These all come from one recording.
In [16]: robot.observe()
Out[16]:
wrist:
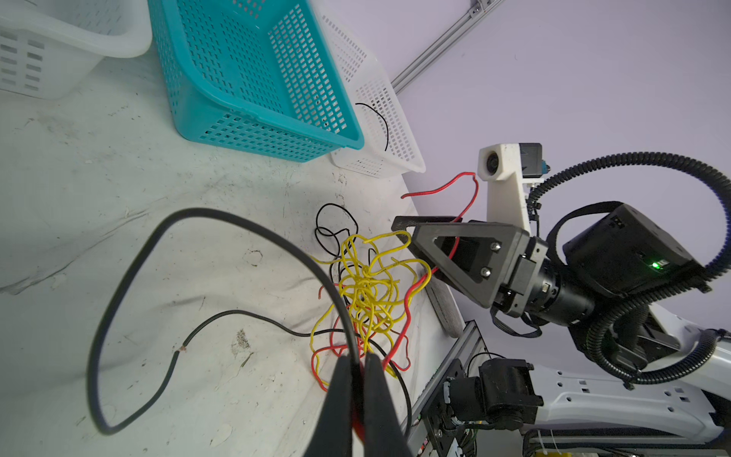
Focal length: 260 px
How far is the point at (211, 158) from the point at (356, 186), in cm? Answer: They're about 29.2 cm apart.
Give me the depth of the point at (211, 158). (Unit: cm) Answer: Roughly 31.2 cm from the viewpoint.
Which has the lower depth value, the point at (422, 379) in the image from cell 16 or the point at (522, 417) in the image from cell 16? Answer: The closer one is the point at (522, 417) in the image from cell 16.
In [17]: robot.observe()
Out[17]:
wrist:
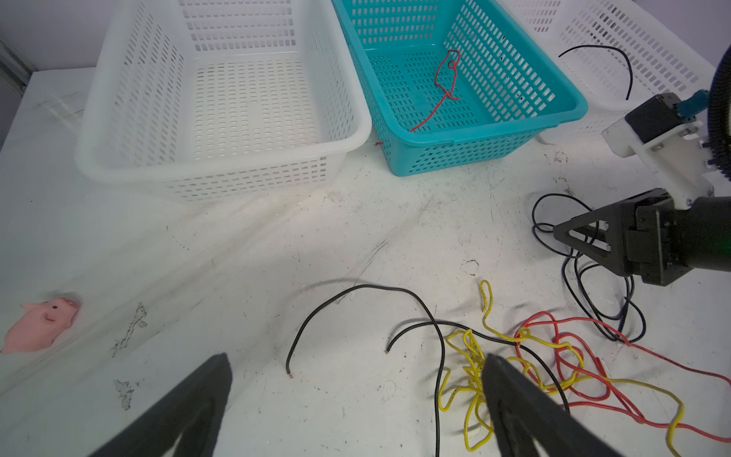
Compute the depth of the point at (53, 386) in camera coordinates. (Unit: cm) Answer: The camera is 23.1 cm from the point at (53, 386).
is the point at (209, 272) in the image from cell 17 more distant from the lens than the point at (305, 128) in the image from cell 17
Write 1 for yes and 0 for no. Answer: 0
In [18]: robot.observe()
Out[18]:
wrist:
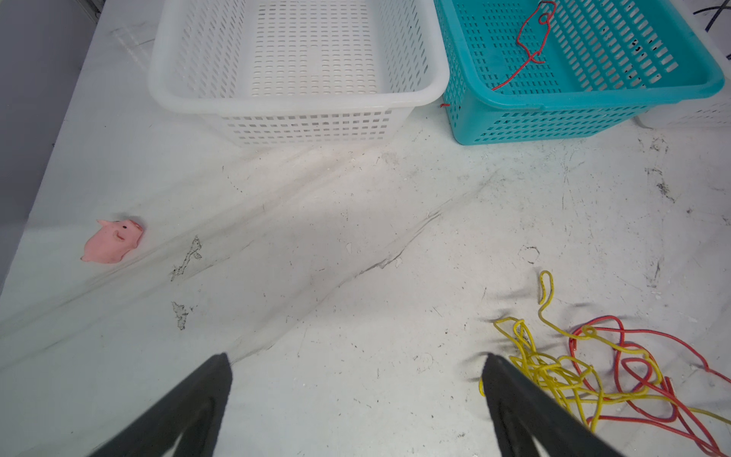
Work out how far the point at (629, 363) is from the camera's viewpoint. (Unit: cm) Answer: 25.5 cm or so.
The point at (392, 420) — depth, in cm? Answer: Estimated at 23.0 cm.
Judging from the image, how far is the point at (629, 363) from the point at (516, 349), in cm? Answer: About 11.3 cm apart.
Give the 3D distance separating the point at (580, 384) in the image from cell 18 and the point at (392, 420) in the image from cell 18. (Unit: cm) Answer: It comes to 16.5 cm.
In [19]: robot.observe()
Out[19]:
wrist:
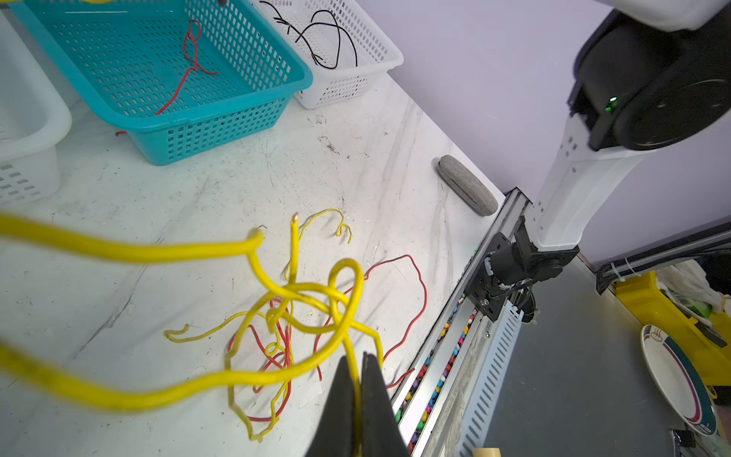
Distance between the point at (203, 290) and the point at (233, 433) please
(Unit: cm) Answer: ~14.0 cm
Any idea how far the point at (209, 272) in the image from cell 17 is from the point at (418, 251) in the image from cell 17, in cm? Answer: Estimated: 24.4 cm.
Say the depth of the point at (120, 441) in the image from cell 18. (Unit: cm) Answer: It's about 6.0 cm away.
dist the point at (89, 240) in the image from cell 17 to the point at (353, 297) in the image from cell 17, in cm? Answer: That's roughly 30.6 cm.
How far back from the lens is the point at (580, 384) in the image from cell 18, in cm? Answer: Around 22.1 cm.
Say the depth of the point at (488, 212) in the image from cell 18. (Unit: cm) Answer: Roughly 30.4 cm from the viewpoint.
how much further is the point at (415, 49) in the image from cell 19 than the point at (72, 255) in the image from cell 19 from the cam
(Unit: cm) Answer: That's about 44.2 cm.
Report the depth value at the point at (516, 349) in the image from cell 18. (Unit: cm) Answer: Maybe 25.5 cm.
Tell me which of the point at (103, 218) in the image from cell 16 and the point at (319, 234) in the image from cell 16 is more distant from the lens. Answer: The point at (319, 234) in the image from cell 16 is farther.
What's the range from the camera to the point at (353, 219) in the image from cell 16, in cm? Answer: Close to 48.9 cm.
